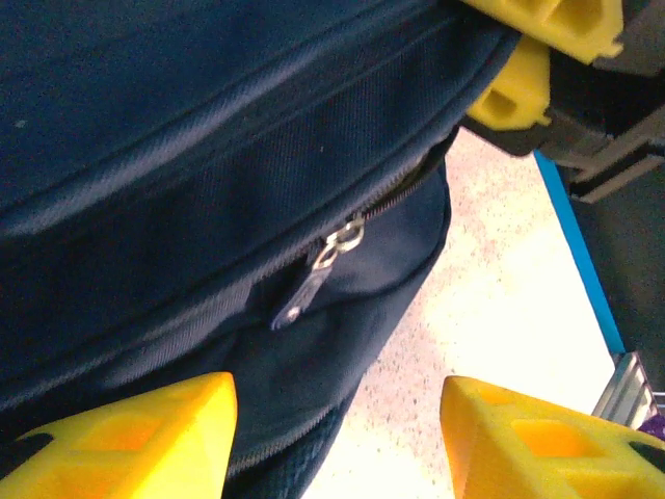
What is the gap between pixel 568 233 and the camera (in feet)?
1.754

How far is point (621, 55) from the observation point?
94 millimetres

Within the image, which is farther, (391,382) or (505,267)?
(505,267)

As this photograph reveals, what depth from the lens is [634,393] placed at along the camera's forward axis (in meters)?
0.533

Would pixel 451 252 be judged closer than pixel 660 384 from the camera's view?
Yes

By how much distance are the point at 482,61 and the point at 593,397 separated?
49.7cm

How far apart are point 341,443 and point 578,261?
44.6 centimetres

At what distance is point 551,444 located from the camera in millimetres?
71

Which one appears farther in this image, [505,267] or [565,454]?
[505,267]

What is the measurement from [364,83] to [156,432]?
8.5cm

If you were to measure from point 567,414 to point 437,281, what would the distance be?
0.894 feet

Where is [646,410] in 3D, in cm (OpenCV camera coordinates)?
(42.8, 21.9, 54.5)

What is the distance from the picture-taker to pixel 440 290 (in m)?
0.338

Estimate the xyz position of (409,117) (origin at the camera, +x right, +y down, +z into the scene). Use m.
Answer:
(0.018, -0.031, 0.096)

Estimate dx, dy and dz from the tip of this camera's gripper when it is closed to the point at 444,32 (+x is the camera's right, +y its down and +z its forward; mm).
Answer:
(27, -89, 9)

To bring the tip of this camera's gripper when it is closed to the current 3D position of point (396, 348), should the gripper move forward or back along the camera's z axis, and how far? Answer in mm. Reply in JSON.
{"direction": "forward", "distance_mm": 201}

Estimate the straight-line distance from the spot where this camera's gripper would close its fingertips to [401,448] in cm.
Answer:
21.4

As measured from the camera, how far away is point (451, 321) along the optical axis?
1.109 ft

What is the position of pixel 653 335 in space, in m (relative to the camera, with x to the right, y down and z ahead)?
(0.433, 0.116, 0.540)

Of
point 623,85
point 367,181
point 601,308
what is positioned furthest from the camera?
point 601,308

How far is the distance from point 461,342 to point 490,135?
0.799 feet

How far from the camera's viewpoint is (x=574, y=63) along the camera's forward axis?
0.120 metres

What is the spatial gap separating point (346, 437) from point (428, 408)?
79mm

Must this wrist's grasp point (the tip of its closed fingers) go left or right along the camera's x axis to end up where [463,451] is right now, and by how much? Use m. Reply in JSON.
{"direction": "right", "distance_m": 0.024}

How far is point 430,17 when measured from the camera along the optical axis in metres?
0.101

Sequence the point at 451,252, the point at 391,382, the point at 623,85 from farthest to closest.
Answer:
1. the point at 451,252
2. the point at 391,382
3. the point at 623,85

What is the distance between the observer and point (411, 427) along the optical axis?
11.23 inches
